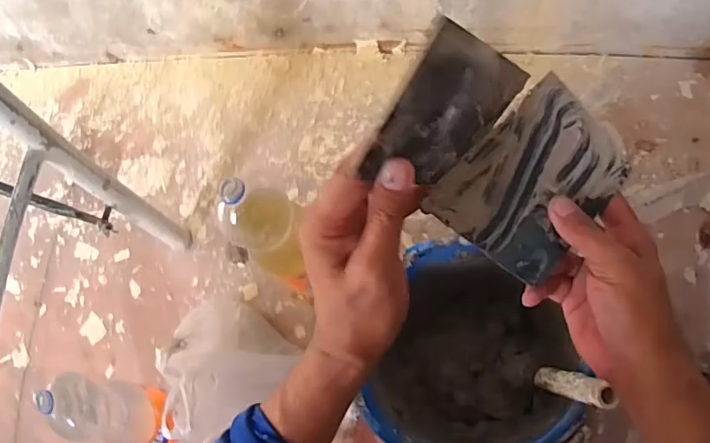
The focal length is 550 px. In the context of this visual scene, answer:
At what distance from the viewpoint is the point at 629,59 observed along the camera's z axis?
0.919m

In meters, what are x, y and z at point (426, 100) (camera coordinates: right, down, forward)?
(0.038, -0.065, 0.285)

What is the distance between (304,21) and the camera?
100.1cm

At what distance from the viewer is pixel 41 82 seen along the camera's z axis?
1.333 meters

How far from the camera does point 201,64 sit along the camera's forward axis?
3.824 feet

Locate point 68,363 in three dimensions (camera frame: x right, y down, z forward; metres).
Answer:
(-0.592, 0.309, 0.985)

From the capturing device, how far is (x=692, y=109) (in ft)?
2.741

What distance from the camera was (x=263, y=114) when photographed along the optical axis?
1051 millimetres

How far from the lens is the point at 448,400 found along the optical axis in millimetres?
679

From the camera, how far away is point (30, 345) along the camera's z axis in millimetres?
1020

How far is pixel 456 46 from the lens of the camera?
0.882 feet

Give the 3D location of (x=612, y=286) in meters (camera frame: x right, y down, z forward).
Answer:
(0.160, 0.045, 0.316)
